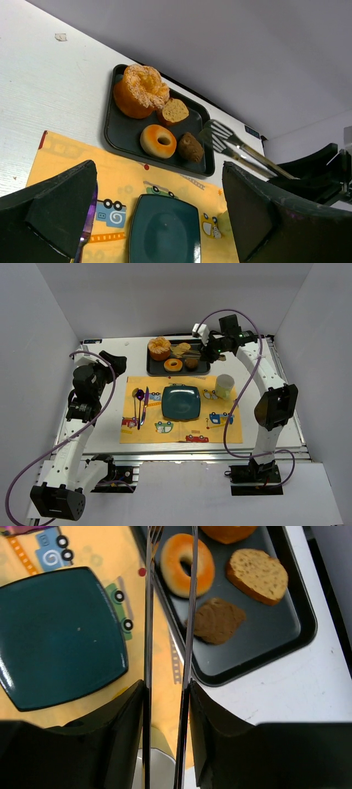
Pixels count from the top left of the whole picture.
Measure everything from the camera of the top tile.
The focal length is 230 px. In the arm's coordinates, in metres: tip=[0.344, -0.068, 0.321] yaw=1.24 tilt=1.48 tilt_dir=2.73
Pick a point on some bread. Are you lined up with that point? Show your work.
Bread: at (158, 141)
Where the gripper would land if lowered straight down: (37, 231)
Gap right in the image ≈ 0.206 m
Gap up in the image ≈ 0.232 m
Image right, in the arm's axes = (cos(yaw), sin(yaw)) = (cos(1.24), sin(1.24)) = (0.325, 0.946)
Image up, in the arm's axes = (-sin(yaw), cos(yaw)) = (-0.946, 0.325)
Move = gap right × image right + gap up × image up = 0.206 × (0.325, 0.946) + 0.232 × (-0.946, 0.325) = (-0.153, 0.270) m
Goal = tip + move = (0.344, -0.068) + (-0.153, 0.270) = (0.191, 0.202) m
Length of the move = √((-0.153)² + 0.270²) = 0.310 m
Lined up (within 0.02 m)? 0.310 ≥ 0.02, so no
